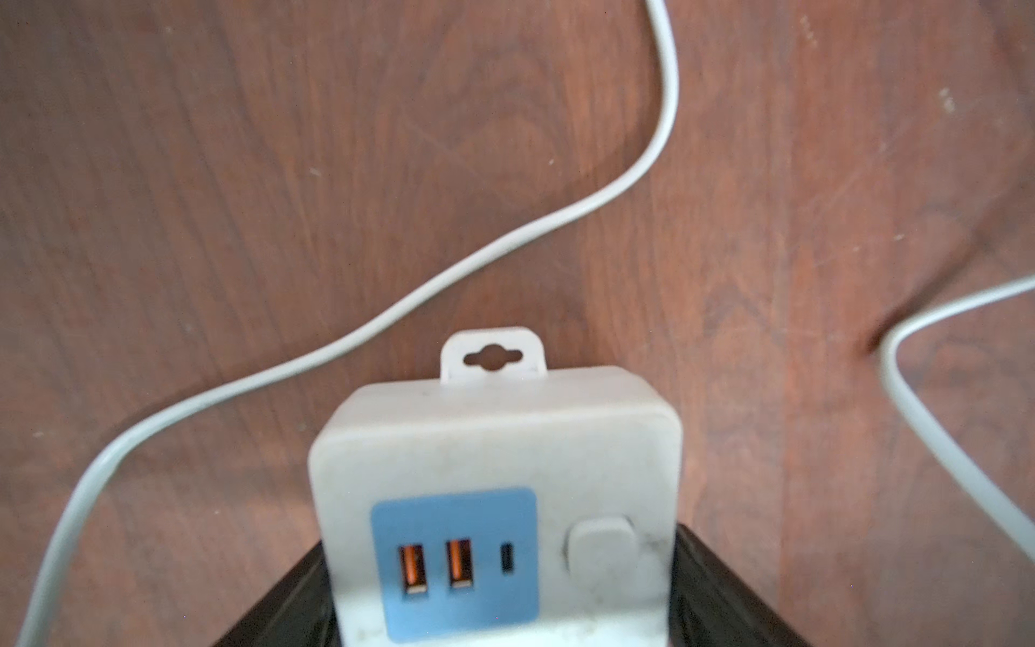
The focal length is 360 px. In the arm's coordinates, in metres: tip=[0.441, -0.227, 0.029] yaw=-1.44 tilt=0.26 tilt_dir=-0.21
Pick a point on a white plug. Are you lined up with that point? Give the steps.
White plug: at (497, 483)
Where the gripper would land: (513, 532)
Gap right in the image ≈ -0.005 m
Gap up in the image ≈ 0.028 m
Image right, in the arm's axes = (cos(yaw), sin(yaw)) = (cos(-1.44), sin(-1.44)) = (0.130, -0.991)
Image up, in the arm's axes = (-sin(yaw), cos(yaw)) = (0.991, 0.130)
Move = gap right × image right + gap up × image up = -0.005 × (0.130, -0.991) + 0.028 × (0.991, 0.130) = (0.027, 0.009) m
New position = tip + move = (0.441, -0.227) + (0.027, 0.009) = (0.468, -0.218) m
Distance to move = √(0.027² + 0.009²) = 0.028 m
Lined up (within 0.02 m)? 0.028 ≥ 0.02, so no
